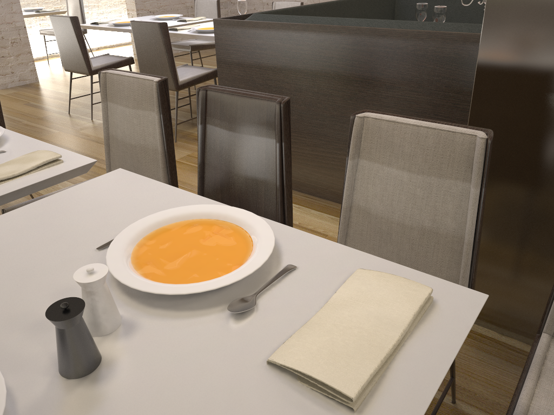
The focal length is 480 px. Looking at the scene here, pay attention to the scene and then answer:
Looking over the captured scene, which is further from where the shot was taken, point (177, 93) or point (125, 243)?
point (177, 93)

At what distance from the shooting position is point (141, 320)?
0.78 metres

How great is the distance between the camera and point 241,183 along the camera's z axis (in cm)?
160

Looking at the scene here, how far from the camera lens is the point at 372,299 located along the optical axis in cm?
78

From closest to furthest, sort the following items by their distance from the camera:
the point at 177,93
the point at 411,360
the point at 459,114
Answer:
the point at 411,360 → the point at 459,114 → the point at 177,93

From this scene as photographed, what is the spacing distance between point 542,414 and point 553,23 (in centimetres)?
102

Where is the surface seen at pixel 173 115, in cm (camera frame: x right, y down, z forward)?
(-96, -67, 448)

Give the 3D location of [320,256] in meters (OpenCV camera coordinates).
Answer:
(0.08, 0.14, 0.93)

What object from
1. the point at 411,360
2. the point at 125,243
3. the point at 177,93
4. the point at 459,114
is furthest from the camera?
the point at 177,93

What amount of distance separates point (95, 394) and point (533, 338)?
5.24 feet

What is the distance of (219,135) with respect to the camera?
162 centimetres

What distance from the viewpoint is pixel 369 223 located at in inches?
53.4

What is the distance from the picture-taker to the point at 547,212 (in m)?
1.53

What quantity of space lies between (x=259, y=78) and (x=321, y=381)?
7.68ft

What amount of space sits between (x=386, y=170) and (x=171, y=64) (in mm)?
2701

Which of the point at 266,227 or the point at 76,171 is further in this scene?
the point at 76,171

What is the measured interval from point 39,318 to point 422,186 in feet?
2.96

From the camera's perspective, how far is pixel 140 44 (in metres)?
3.67

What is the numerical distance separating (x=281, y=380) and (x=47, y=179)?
3.15 ft

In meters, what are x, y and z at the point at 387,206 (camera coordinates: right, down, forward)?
(0.30, 0.05, 1.29)

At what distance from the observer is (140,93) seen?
1811 mm

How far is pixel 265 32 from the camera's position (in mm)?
2651

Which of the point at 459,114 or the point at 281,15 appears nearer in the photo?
the point at 459,114
